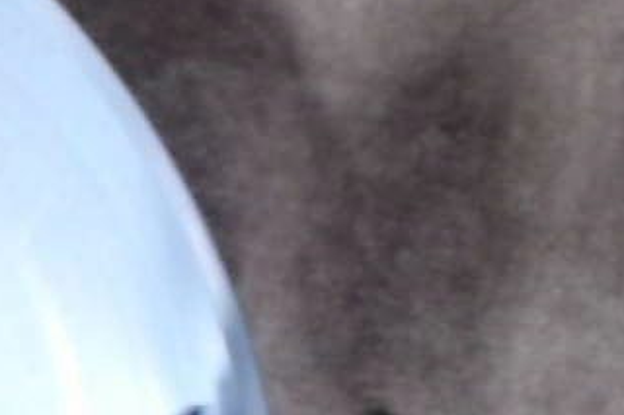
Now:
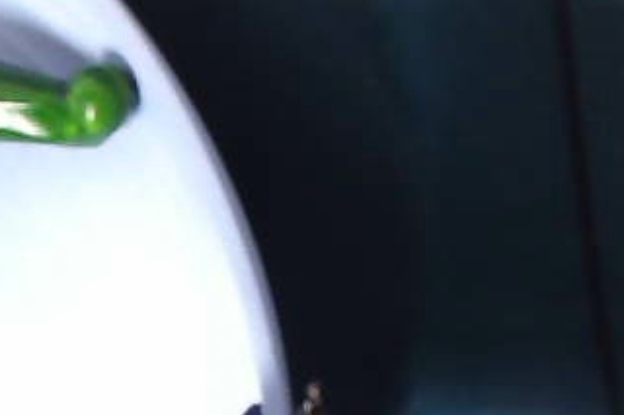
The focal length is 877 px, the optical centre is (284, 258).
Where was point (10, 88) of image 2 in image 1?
out of view
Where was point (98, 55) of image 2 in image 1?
out of view
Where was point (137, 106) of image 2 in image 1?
out of view
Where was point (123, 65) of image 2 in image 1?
out of view
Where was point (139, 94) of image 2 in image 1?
out of view
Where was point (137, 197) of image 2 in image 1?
out of view
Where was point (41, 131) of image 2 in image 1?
out of view
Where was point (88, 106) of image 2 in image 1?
out of view
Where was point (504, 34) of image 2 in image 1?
out of view
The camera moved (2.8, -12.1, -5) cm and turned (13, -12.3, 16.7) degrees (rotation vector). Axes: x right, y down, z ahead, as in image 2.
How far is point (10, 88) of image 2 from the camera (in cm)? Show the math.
In image 1: out of view, so can't triangulate
Depth ≈ 14.5 cm
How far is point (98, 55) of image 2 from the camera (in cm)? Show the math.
In image 1: out of view, so can't triangulate
Depth ≈ 14.3 cm
